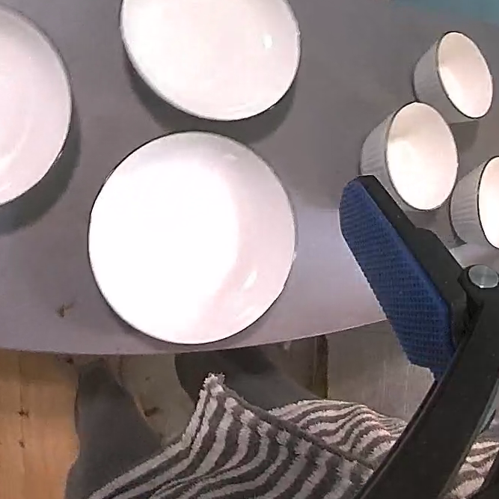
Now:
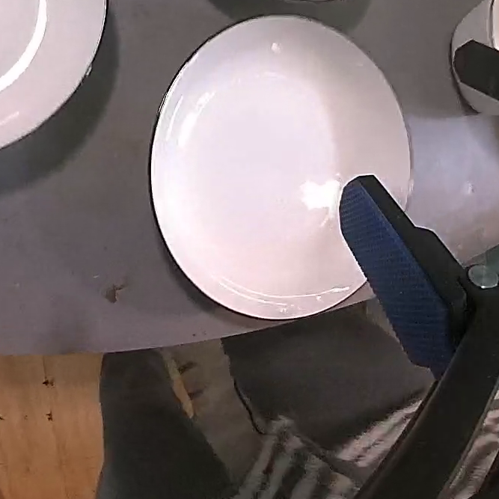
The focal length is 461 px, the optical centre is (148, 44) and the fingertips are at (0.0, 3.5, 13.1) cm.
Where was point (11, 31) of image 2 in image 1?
[7, 130]
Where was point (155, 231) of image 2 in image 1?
[91, 274]
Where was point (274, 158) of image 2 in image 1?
[187, 232]
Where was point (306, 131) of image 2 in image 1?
[213, 214]
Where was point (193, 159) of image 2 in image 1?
[126, 225]
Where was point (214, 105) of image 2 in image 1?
[144, 188]
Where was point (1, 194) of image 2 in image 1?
out of view
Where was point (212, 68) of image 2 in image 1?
[142, 165]
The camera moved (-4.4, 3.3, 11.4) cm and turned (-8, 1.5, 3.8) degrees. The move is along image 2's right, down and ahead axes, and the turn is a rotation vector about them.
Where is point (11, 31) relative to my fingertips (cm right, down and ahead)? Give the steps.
Match in image 1: (7, 130)
Lens distortion: too large to triangulate
Depth by eye ≈ 24.2 cm
Right of the camera ≈ -7.4 cm
Down from the camera ≈ -0.7 cm
Offset = (right, down, depth) - fingertips = (-7.4, -0.7, 24.2) - (0.0, 3.5, 13.1) = (-7.4, -4.2, 11.1) cm
Between the fingers? no
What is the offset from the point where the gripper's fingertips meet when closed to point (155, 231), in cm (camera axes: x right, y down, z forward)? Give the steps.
Match in image 1: (91, 274)
Lens distortion: too large to triangulate
Depth by eye ≈ 23.6 cm
Right of the camera ≈ 0.4 cm
Down from the camera ≈ 10.2 cm
Offset = (right, down, depth) - fingertips = (0.4, 10.2, 23.6) - (0.0, 3.5, 13.1) = (0.4, 6.7, 10.5) cm
Between the fingers? no
